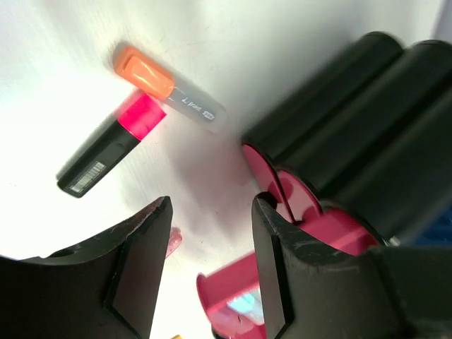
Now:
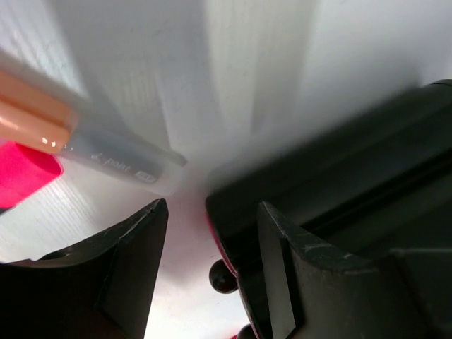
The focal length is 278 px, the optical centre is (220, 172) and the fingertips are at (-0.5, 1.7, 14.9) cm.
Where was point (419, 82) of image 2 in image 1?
[351, 40]
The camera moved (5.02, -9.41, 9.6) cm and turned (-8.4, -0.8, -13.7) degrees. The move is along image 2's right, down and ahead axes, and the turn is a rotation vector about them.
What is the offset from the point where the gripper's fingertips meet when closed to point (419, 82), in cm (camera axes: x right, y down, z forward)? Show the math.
Match in image 1: (351, 40)
Lens distortion: small
With the camera's turn undone = (351, 40) rotated by (8.4, 0.8, 13.7) degrees = (401, 25)
Shift in y = 25 − 82 = -57 px
Pixels from centre = 25 − 172 = -147 px
Depth = (focal length × move down − pixels from centre × move ahead) / shift = (278 × (-9.41) − (-147) × 9.6) / (-57) = (-2615.98 − (-1411.2)) / (-57) = -1204.78 / (-57) = 21.1 cm
Right of the camera ≈ 15.3 cm
Down from the camera ≈ -7.0 cm
From the fingertips = (right, down, depth) − fingertips = (15.3, -7.0, 21.1) − (-0.5, 1.7, 14.9) = (15.8, -8.7, 6.2) cm
Between the fingers? no
